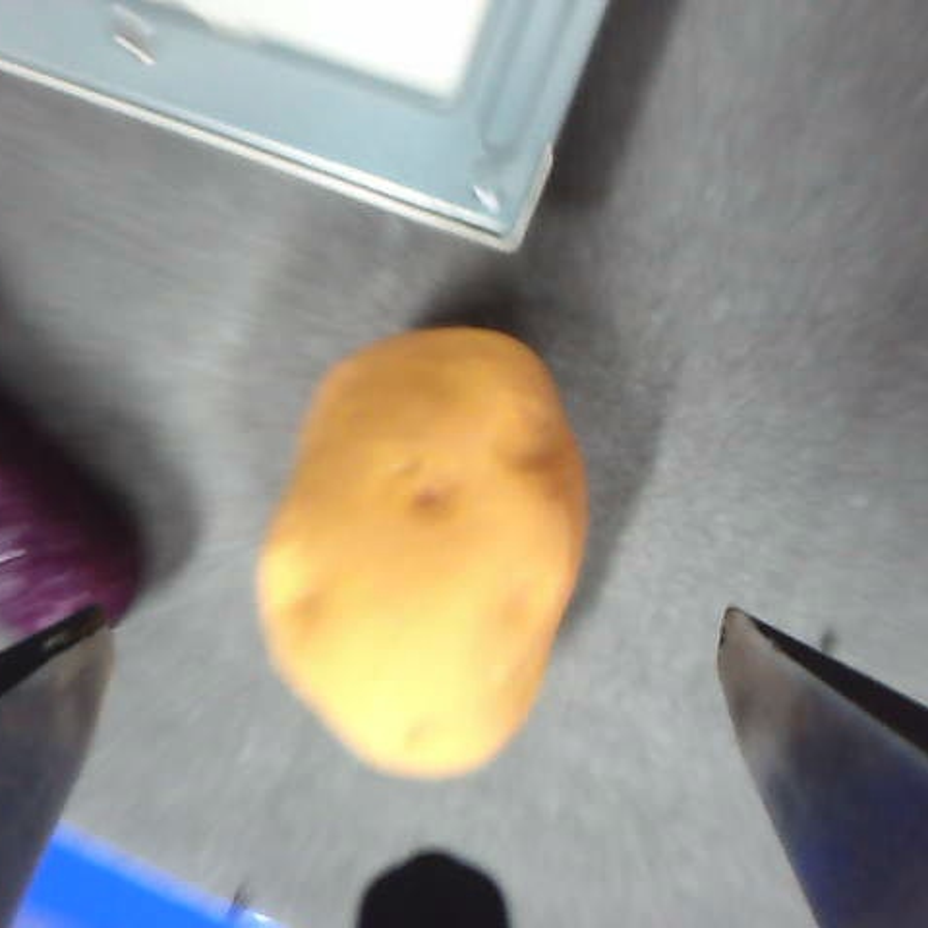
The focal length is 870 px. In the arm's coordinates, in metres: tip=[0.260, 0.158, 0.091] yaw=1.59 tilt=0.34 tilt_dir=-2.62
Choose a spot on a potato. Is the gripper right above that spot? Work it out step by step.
Potato: at (418, 569)
Going straight down, the gripper lands at: (437, 599)
Gap right in the image ≈ -0.004 m
Gap up in the image ≈ 0.006 m
Image right, in the arm's axes = (cos(yaw), sin(yaw)) = (cos(1.59), sin(1.59)) = (-0.019, 1.000)
Image up, in the arm's axes = (-sin(yaw), cos(yaw)) = (-1.000, -0.019)
Move = gap right · image right + gap up · image up = -0.004 · (-0.019, 1.000) + 0.006 · (-1.000, -0.019) = (-0.006, -0.004) m
New position = tip + move = (0.260, 0.158) + (-0.006, -0.004) = (0.254, 0.154) m
Distance to move = √((-0.006)² + (-0.004)²) = 0.007 m
Lined up (within 0.02 m)? 0.007 < 0.02, so yes
